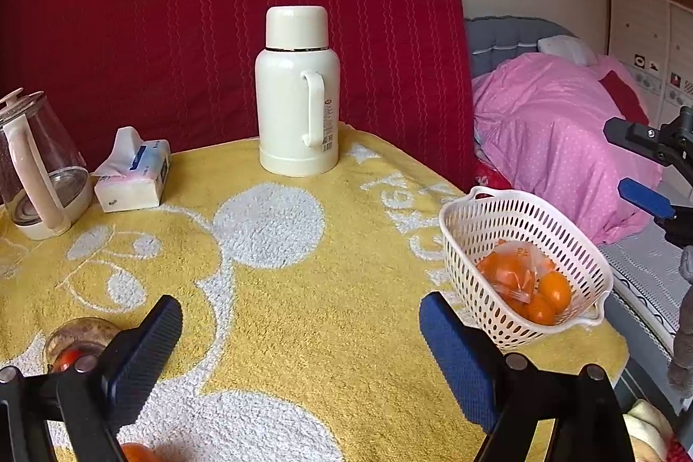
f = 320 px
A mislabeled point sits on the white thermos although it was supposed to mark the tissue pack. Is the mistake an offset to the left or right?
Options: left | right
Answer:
right
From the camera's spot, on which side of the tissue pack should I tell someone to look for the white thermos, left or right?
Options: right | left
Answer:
right
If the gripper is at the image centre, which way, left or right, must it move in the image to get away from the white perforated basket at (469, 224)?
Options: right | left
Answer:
left
